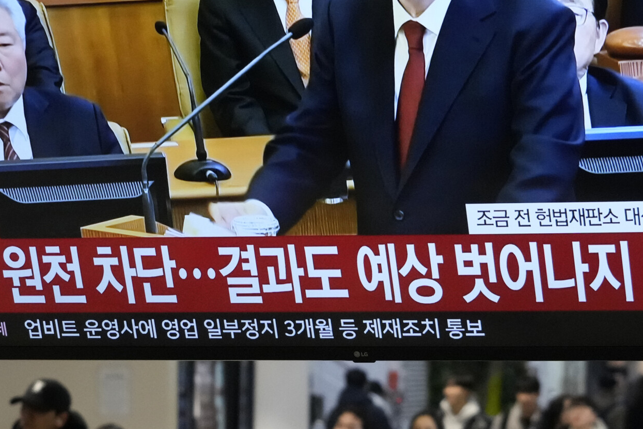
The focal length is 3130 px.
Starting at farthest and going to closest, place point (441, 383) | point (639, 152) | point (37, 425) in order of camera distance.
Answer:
point (441, 383)
point (37, 425)
point (639, 152)

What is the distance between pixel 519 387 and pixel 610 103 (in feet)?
49.8

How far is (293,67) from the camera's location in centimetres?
577

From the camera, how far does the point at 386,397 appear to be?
1147 inches

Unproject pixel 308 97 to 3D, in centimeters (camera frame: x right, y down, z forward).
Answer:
(-2, -21, 577)

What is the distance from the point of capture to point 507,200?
18.3 ft

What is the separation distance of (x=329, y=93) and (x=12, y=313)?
0.87m

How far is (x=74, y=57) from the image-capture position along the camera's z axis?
591 cm

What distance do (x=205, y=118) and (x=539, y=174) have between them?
678 millimetres

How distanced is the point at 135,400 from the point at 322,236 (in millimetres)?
16667

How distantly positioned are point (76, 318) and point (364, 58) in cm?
84

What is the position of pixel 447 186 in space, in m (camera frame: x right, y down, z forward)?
(0.23, -0.05, 5.64)

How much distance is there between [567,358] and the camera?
19.1 ft

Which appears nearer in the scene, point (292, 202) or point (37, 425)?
point (292, 202)

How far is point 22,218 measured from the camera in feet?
19.9

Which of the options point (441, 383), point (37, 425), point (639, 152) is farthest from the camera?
point (441, 383)

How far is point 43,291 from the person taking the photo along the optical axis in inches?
241

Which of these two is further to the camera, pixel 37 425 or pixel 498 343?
pixel 37 425

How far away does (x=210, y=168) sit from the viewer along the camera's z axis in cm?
589

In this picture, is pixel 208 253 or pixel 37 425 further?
pixel 37 425

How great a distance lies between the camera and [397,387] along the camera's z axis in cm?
3389

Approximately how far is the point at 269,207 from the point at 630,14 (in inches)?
32.0

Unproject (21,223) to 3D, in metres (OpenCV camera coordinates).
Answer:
(-0.58, 0.02, 6.06)
